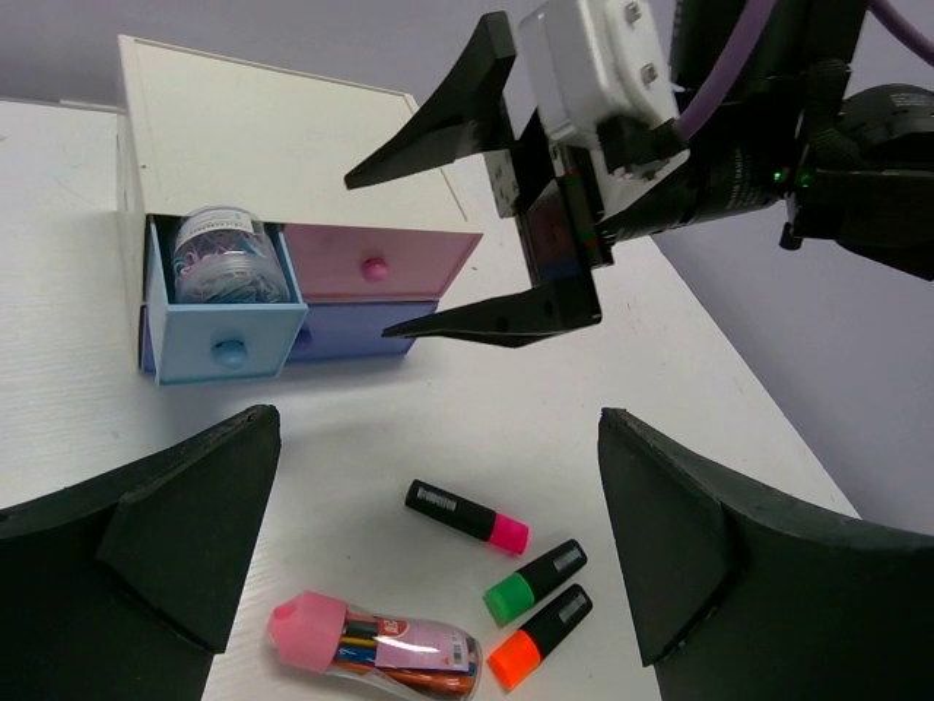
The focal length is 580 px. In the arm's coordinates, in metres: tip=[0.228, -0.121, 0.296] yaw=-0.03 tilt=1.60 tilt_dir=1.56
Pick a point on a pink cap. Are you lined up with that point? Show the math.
Pink cap: pixel (305, 631)
Where the gripper would land, going straight down: (239, 664)
Gap right in the image ≈ 0.029 m
Gap up in the image ≈ 0.014 m
Image right, in the arm's axes = (cos(yaw), sin(yaw)) = (cos(-0.03), sin(-0.03)) = (1.000, -0.030)
Image up, in the arm's axes = (-sin(yaw), cos(yaw)) = (0.030, 1.000)
Move = gap right · image right + gap up · image up = 0.029 · (1.000, -0.030) + 0.014 · (0.030, 1.000) = (0.029, 0.013) m
Goal = tip + move = (0.228, -0.121) + (0.029, 0.013) = (0.257, -0.108) m
Length of the move = √(0.029² + 0.013²) = 0.032 m
Lined up (within 0.02 m)? 0.032 ≥ 0.02, so no
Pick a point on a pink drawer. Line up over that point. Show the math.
Pink drawer: pixel (381, 265)
Where the gripper would land, going straight down: (239, 664)
Gap right in the image ≈ 0.018 m
Gap up in the image ≈ 0.238 m
Image right, in the arm's axes = (cos(yaw), sin(yaw)) = (cos(-0.03), sin(-0.03)) = (1.000, -0.030)
Image up, in the arm's axes = (-sin(yaw), cos(yaw)) = (0.030, 1.000)
Move = gap right · image right + gap up · image up = 0.018 · (1.000, -0.030) + 0.238 · (0.030, 1.000) = (0.025, 0.237) m
Goal = tip + move = (0.228, -0.121) + (0.025, 0.237) = (0.253, 0.116) m
Length of the move = √(0.025² + 0.237²) = 0.238 m
Lined up to begin with (within 0.02 m)? 0.238 ≥ 0.02, so no
